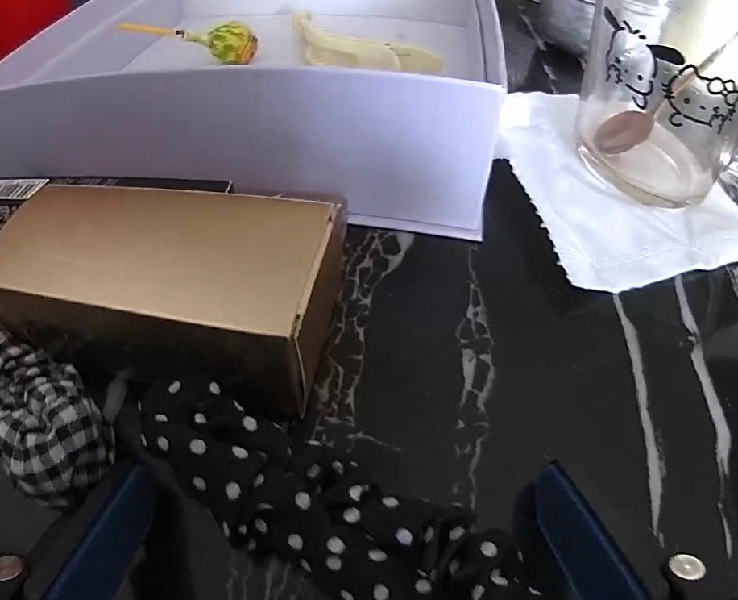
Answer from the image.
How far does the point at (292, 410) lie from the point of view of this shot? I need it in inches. 4.8 inches
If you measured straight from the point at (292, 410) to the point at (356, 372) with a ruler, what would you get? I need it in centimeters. 2.3 centimeters
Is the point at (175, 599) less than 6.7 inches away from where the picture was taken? yep
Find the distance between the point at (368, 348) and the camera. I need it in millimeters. 142 millimeters
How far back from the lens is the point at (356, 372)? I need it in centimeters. 13.7 centimeters
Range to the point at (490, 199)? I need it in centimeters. 18.7 centimeters
